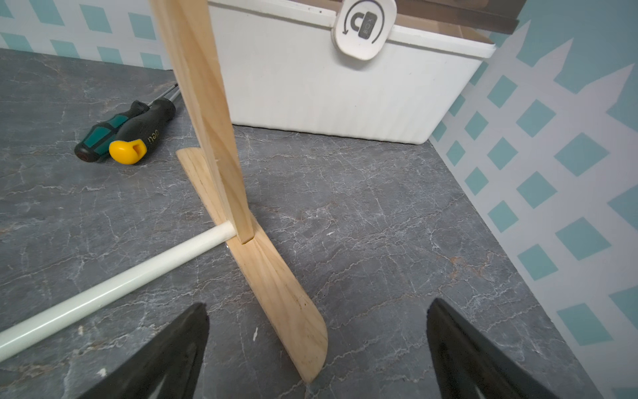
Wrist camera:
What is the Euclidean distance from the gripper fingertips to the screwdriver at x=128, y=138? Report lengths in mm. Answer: 237 mm
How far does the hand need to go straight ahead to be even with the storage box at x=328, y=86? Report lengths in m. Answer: 0.223 m
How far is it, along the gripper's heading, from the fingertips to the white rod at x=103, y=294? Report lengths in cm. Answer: 3.5 cm
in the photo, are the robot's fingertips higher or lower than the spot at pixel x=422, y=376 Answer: Higher
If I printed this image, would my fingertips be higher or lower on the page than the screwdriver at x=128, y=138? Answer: Lower
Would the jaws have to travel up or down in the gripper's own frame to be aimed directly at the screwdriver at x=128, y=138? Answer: Up
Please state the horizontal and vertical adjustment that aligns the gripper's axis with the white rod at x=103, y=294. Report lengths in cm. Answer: 13.3 cm left, 2.8 cm down
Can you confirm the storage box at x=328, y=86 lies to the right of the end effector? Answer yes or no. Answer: Yes
